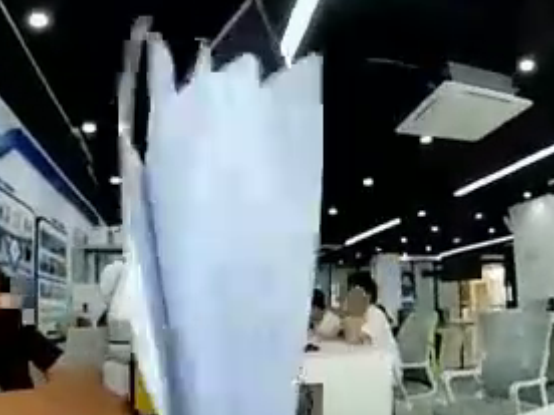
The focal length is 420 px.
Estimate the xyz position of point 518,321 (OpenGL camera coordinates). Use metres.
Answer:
(1.512, -0.636, -2.227)

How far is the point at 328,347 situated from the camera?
2312mm

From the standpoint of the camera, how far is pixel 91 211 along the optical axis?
16.792 ft

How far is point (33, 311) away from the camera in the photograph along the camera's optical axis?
3.058 m

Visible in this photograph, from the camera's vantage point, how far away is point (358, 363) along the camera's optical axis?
2.023m

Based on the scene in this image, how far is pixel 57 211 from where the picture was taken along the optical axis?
400.9 cm

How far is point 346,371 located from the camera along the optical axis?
199.2cm

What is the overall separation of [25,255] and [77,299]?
4.846 feet

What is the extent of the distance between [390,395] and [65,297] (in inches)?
138.10

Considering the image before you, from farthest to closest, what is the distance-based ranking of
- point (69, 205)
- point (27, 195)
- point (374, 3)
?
point (69, 205) → point (27, 195) → point (374, 3)

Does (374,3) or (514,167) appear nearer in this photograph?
(374,3)

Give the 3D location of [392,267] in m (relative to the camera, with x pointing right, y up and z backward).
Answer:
(1.682, -0.832, -5.920)

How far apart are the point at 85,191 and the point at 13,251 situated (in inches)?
87.90

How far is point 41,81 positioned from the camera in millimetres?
3036

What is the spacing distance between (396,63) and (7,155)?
3.148m

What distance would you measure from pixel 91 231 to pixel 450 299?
4.880m

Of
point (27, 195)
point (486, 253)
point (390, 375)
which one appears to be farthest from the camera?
point (486, 253)

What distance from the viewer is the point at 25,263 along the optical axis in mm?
2993

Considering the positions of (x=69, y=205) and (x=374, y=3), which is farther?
(x=69, y=205)

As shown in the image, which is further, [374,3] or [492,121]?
[492,121]

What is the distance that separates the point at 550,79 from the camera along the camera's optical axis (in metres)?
3.171

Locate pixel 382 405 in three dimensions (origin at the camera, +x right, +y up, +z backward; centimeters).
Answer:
(57.9, -101.7, -199.1)

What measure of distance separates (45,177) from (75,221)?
3.878ft
